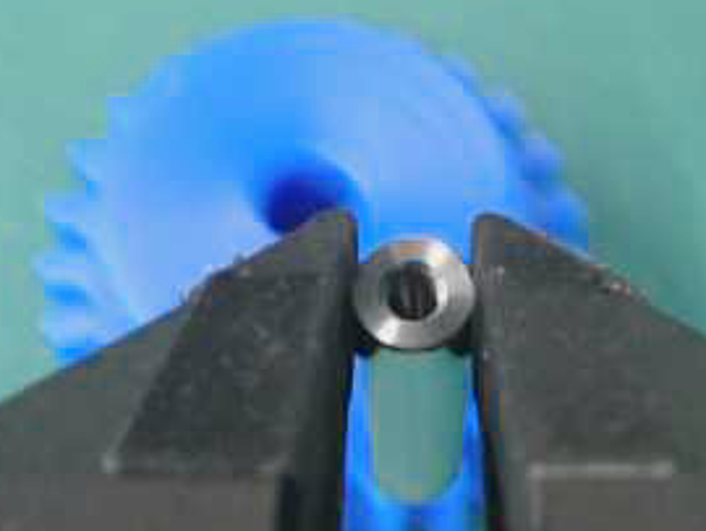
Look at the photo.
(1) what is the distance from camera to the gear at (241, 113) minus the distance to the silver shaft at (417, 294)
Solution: ~9.7 centimeters
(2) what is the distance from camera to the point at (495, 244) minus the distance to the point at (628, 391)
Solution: ~3.1 centimeters
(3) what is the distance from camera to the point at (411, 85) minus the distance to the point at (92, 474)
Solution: ~14.4 centimeters
